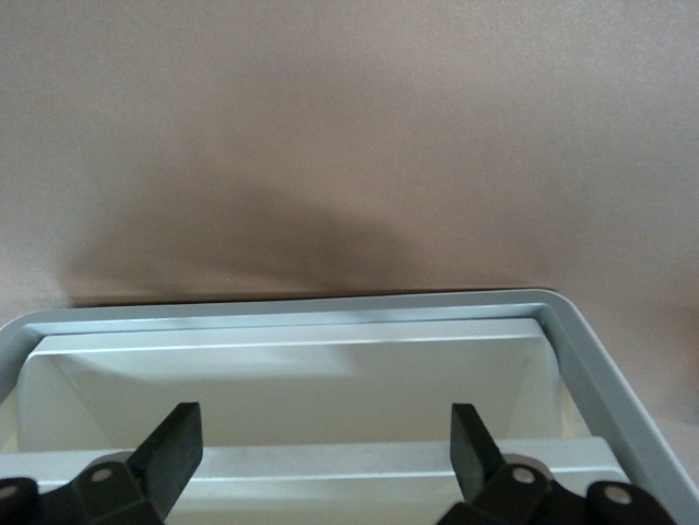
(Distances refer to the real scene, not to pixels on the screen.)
From the spot at <665, 213> to the spot at <174, 174> it is 0.22 m.
The depth of the spot at <418, 409> is 0.23 m.
The segment joining the spot at <37, 179> and the spot at <255, 153> has a length of 0.10 m.
The estimated depth of the spot at <346, 290> from the camera is 0.22 m.
The spot at <174, 174> sits 0.18 m from the camera.
